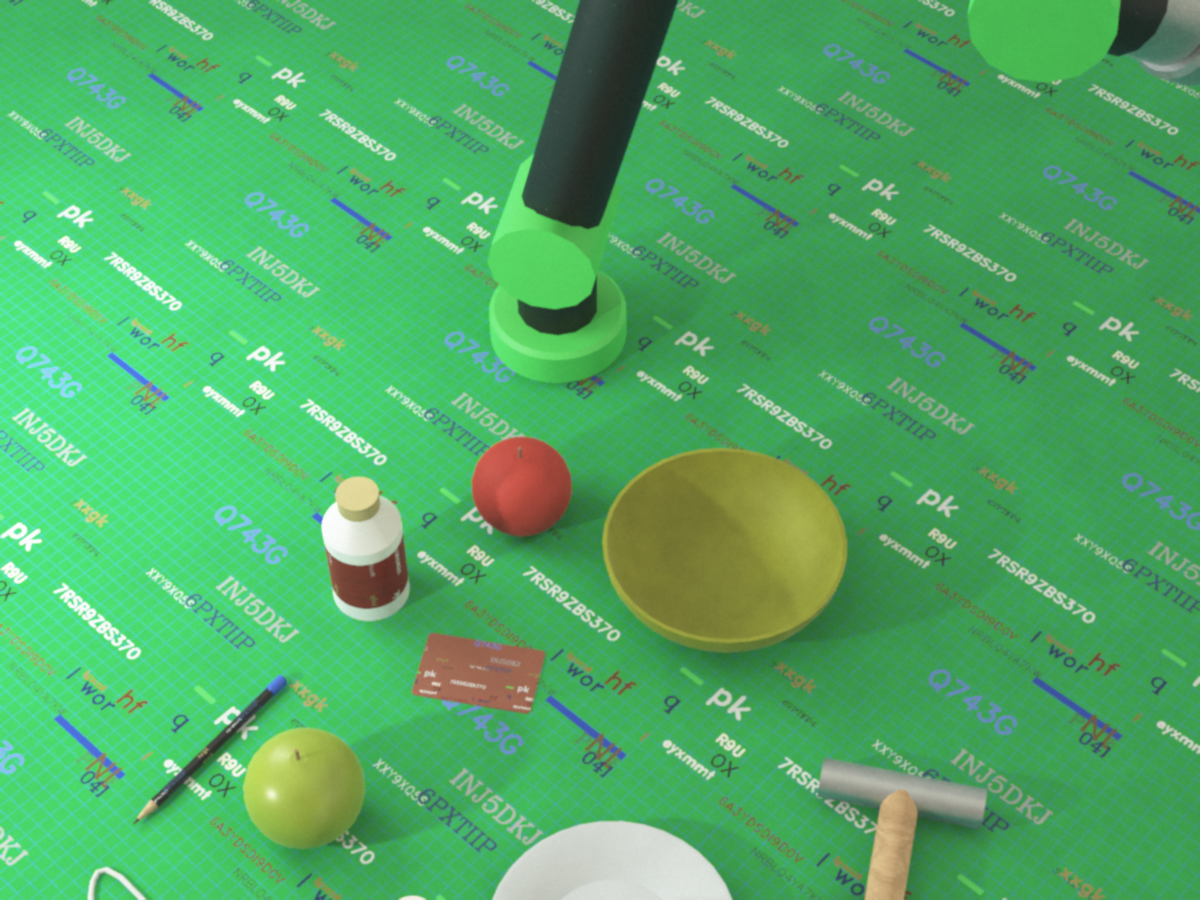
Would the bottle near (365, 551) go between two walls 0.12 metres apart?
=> yes
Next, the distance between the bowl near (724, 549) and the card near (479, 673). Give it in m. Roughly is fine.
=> 0.2 metres
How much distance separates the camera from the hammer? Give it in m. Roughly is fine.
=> 1.4 metres
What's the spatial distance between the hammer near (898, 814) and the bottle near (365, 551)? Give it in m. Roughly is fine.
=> 0.4 metres
